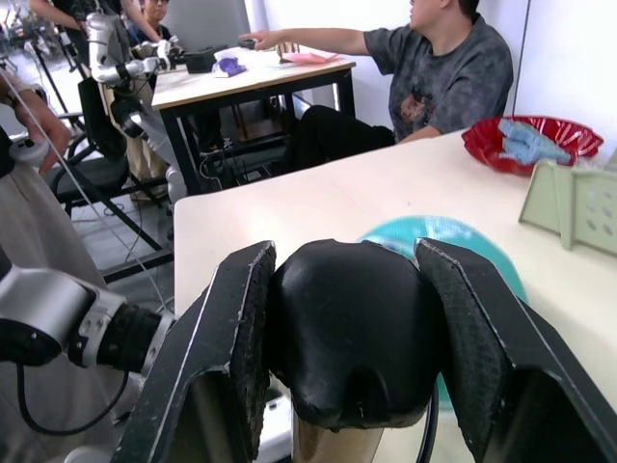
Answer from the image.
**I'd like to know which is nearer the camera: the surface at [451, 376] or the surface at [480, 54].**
surface at [451, 376]

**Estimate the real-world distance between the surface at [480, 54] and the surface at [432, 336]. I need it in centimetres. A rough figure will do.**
112

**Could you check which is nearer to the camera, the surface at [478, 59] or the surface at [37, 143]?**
surface at [37, 143]

